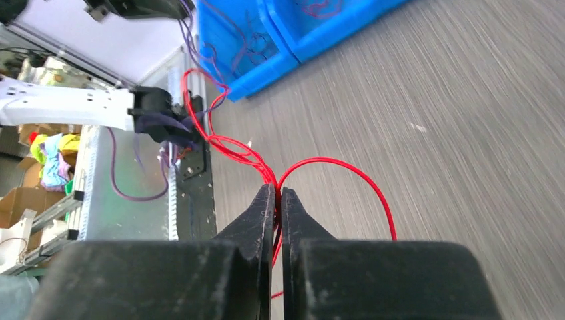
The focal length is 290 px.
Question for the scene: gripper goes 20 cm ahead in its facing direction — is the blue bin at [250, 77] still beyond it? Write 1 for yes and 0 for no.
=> 1
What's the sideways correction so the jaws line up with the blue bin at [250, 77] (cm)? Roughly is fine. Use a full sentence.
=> For the fingers to line up with the blue bin at [250, 77], the hand should shift 6 cm left.
